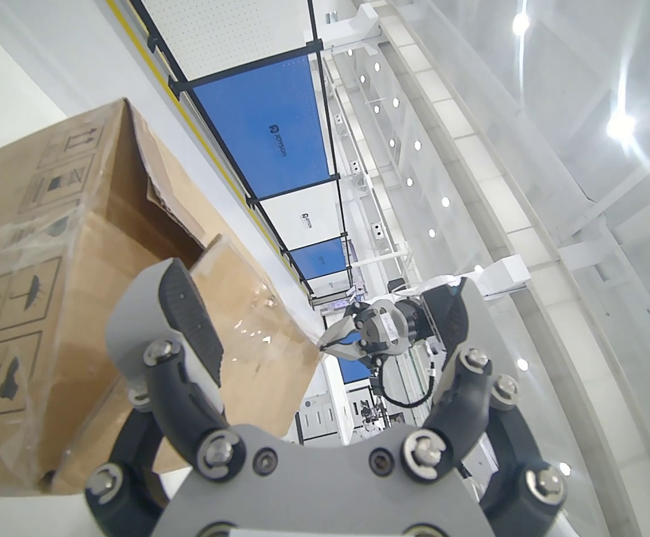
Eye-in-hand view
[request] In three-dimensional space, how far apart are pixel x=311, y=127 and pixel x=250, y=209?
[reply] Looks like 127 centimeters.
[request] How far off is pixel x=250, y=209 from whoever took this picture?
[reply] Pixel x=250, y=209 sits about 339 centimeters away.
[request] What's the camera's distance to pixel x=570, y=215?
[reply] It's about 460 centimeters away.
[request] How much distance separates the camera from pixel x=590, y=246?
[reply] Depth: 450 centimeters.
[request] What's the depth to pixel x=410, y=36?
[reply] 600 centimeters, roughly.
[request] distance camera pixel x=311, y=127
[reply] It's 260 centimeters away.
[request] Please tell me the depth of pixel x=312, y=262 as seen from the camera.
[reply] Maybe 503 centimeters.
